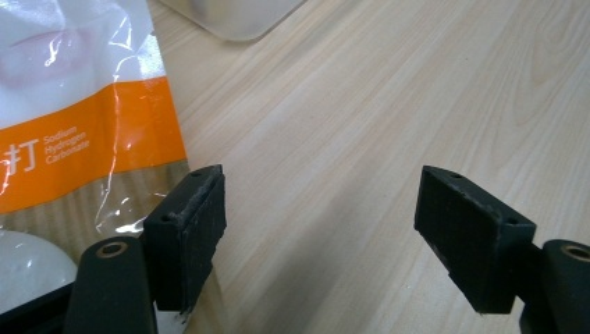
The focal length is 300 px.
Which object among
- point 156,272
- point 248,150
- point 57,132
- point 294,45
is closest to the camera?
point 156,272

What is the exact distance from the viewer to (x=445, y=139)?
0.173 metres

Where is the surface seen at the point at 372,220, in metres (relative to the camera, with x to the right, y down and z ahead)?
(0.038, 0.027, 0.147)

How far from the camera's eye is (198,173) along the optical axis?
0.091 metres

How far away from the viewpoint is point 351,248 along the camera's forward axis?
0.140m

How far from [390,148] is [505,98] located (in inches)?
3.62

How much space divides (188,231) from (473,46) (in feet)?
0.754

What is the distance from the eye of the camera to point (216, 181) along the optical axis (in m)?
0.089

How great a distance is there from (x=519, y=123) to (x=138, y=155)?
21.0 cm

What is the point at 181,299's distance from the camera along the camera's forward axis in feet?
0.227

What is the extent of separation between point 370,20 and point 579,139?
15.1 cm

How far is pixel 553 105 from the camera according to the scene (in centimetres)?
19.2

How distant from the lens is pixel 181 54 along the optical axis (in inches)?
7.24

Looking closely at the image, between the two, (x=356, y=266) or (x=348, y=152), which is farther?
(x=348, y=152)

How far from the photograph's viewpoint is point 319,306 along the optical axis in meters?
0.128

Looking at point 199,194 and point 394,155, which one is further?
point 394,155

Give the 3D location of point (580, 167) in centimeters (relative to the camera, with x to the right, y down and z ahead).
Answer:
(16.5, 0.1, 17.2)
